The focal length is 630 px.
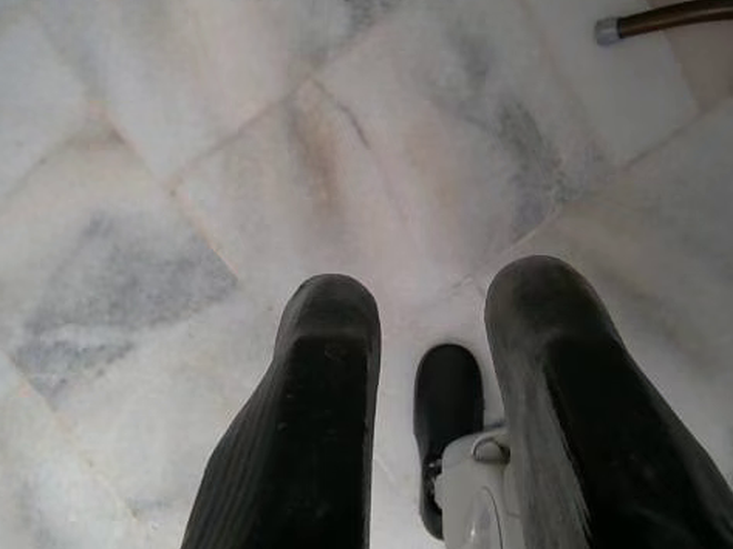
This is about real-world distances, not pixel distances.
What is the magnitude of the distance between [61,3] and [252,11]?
0.717ft

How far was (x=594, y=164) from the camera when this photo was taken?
2.155ft

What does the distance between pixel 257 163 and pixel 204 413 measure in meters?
0.275

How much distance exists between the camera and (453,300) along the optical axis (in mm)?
662

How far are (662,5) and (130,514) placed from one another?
79.0cm

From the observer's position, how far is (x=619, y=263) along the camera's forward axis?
64.9 centimetres

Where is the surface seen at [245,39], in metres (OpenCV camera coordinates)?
(-0.134, -0.258, 0.695)

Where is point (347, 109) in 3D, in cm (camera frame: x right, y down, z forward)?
(-2.1, -17.9, 68.2)

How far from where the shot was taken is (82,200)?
2.302 ft

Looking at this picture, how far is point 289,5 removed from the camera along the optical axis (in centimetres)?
69.3

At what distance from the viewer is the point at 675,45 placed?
0.657m

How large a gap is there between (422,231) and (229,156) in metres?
0.225

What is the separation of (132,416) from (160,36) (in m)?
0.418

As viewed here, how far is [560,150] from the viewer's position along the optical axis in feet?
2.167

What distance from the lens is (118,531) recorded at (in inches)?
26.86

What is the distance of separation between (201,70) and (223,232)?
18.2 cm

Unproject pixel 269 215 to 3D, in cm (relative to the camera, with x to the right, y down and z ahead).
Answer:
(-10.4, -6.3, 68.2)

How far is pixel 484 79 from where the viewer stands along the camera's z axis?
67.1cm
